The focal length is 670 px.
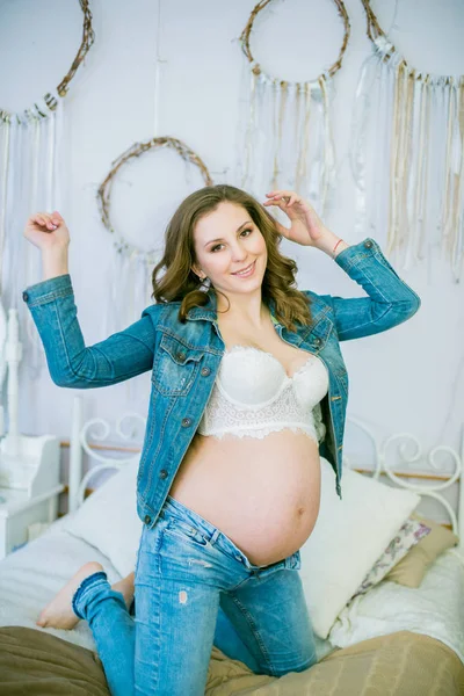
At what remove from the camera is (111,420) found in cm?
285

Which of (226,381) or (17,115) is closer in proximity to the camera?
(226,381)

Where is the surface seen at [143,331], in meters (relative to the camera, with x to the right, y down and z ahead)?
(-0.20, -0.04, 1.51)

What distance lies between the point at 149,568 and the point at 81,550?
958 mm

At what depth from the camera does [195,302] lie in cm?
159

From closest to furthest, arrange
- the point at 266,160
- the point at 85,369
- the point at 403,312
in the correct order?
the point at 85,369 < the point at 403,312 < the point at 266,160

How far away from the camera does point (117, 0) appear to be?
2.72 metres

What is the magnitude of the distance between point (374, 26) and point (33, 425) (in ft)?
6.92

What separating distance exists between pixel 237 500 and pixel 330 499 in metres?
0.93

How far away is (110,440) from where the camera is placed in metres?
2.86

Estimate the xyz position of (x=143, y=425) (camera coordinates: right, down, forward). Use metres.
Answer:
(-0.37, 0.32, 2.81)

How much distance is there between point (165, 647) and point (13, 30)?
101 inches

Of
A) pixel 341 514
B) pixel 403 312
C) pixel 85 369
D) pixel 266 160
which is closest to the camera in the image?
pixel 85 369

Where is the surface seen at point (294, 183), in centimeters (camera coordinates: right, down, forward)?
(24, -64, 263)

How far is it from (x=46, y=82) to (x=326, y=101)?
46.3 inches

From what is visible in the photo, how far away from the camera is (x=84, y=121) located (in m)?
2.79

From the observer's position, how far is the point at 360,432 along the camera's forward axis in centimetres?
265

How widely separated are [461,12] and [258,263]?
1.58 metres

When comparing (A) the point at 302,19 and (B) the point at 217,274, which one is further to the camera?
(A) the point at 302,19

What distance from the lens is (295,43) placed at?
2592 millimetres

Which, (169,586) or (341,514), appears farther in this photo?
(341,514)

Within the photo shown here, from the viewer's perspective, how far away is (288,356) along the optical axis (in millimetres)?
1585

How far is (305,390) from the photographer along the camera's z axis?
1.51 m
